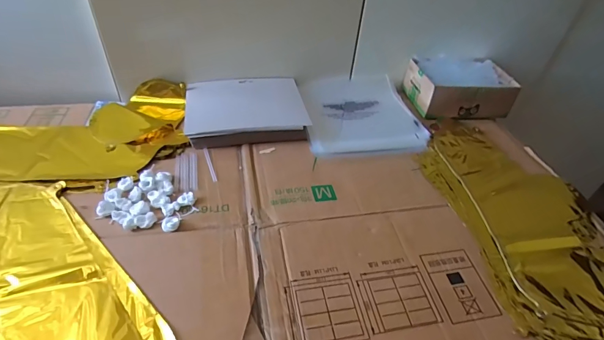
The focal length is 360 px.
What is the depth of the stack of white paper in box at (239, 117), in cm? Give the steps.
Edges: (183, 129), (310, 119)
Physical size ≈ 22.9 cm
Size in pixels = √((310 - 183)² + (129 - 119)²) = 127 px
Distance from the camera = focal length · physical size / size in pixels = 360 · 22.9 / 127 = 64.9 cm
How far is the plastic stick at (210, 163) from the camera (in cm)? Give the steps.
Edges: (204, 148), (215, 182)
Physical size ≈ 5.5 cm
Size in pixels = √((215 - 204)² + (182 - 148)²) = 36 px
Distance from the camera = focal length · physical size / size in pixels = 360 · 5.5 / 36 = 55.0 cm
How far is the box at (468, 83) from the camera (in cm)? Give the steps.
Edges: (402, 87), (521, 87)
Physical size ≈ 24.0 cm
Size in pixels = 521 - 402 = 119 px
Distance from the camera = focal length · physical size / size in pixels = 360 · 24.0 / 119 = 72.6 cm
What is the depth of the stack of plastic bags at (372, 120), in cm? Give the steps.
Edges: (308, 137), (429, 131)
Physical size ≈ 23.4 cm
Size in pixels = √((429 - 308)² + (137 - 131)²) = 121 px
Distance from the camera = focal length · physical size / size in pixels = 360 · 23.4 / 121 = 69.6 cm
